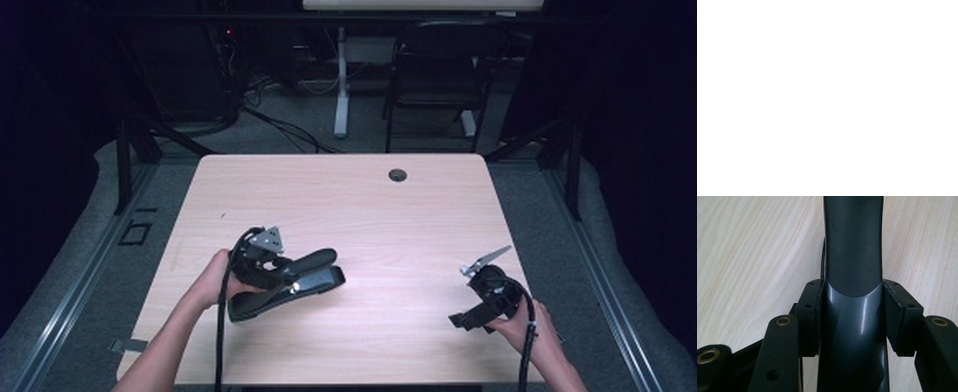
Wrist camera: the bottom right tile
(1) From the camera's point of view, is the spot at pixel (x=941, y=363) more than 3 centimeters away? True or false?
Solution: true
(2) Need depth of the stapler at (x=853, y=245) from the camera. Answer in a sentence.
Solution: The camera sees the stapler at (x=853, y=245) at a depth of 9.5 centimeters.
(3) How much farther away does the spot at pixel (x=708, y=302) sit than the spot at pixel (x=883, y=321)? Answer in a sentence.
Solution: The offset in depth of the spot at pixel (x=708, y=302) relative to the spot at pixel (x=883, y=321) is 9.4 centimeters.
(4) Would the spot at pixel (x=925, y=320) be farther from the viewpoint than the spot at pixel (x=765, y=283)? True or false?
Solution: false
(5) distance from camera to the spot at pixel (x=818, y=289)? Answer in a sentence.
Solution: Seen from the camera, the spot at pixel (x=818, y=289) lies at a depth of 9.8 centimeters.
